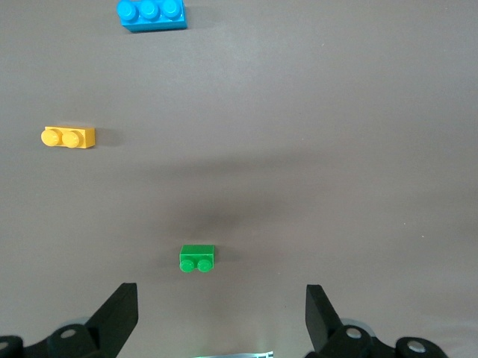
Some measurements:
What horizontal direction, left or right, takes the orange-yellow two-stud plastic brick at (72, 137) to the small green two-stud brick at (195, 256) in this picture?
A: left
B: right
B
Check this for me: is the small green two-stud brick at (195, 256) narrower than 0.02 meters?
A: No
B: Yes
A
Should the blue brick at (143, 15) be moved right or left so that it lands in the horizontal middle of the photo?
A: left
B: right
B
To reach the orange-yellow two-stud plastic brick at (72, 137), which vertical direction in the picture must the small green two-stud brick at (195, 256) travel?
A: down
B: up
B
